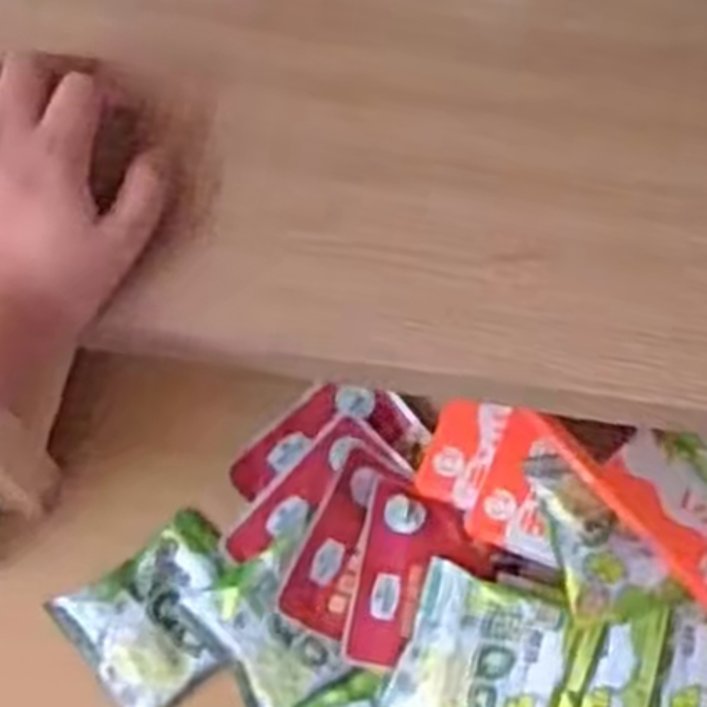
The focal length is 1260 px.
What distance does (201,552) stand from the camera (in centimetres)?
89.0

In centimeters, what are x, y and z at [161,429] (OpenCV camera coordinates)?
(-13.7, 5.6, 93.4)

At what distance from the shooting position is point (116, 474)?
0.930 meters

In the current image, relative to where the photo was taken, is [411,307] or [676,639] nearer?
[411,307]

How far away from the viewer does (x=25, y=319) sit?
0.576 metres

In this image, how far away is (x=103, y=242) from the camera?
0.588 m

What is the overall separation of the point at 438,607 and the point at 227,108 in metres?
0.363

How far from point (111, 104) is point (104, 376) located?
0.343m

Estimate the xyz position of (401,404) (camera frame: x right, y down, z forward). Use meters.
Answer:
(0.035, 0.037, 0.910)

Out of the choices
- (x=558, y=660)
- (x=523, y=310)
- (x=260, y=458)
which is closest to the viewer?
(x=523, y=310)

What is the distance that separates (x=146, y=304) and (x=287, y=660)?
13.35 inches

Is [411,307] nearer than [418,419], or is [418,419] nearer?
[411,307]

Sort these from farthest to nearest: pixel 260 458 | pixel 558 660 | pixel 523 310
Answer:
1. pixel 260 458
2. pixel 558 660
3. pixel 523 310

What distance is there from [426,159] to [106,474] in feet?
1.338

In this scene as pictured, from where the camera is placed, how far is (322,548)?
0.856 meters

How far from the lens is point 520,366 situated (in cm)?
59.0

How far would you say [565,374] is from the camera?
0.586 meters

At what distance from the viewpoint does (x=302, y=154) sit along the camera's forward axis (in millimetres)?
631

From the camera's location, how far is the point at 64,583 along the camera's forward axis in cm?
91.6

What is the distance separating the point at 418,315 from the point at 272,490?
307 millimetres

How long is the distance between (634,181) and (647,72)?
0.296ft

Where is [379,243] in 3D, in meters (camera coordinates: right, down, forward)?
(0.013, -0.053, 0.614)

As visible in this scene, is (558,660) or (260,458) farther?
(260,458)
